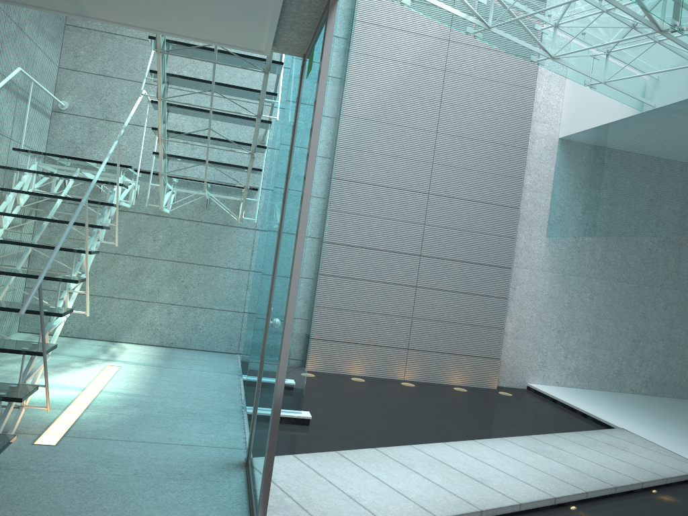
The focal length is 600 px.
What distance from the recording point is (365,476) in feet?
9.73

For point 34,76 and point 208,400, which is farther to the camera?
point 34,76

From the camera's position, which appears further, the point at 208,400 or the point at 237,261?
the point at 237,261

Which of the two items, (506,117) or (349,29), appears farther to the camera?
(506,117)

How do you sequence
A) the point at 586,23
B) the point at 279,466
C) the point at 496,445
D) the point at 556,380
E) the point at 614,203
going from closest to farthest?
1. the point at 279,466
2. the point at 496,445
3. the point at 586,23
4. the point at 614,203
5. the point at 556,380

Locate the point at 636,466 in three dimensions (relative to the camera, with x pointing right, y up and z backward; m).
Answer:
(1.86, -1.46, -3.79)

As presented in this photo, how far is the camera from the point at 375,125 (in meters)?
5.82

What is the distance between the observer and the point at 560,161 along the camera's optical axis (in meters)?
6.33

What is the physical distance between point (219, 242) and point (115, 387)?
6.54ft

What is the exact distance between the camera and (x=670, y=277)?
6676mm

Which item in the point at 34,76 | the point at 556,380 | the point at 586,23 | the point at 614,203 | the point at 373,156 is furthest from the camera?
the point at 556,380

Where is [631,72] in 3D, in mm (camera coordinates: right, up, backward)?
(2409, 1385, -4994)

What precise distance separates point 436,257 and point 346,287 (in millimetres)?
958

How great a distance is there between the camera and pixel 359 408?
4529 mm

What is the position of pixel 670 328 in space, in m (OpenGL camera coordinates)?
(3.66, -1.02, -6.67)

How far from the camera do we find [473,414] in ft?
15.9

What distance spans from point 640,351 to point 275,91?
492 centimetres

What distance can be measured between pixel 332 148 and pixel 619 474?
269 cm

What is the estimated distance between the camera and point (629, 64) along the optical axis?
4.75 m

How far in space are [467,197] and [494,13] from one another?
2240mm

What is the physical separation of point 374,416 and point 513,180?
9.82ft

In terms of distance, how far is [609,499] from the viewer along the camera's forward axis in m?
3.29

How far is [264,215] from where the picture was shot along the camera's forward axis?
453cm
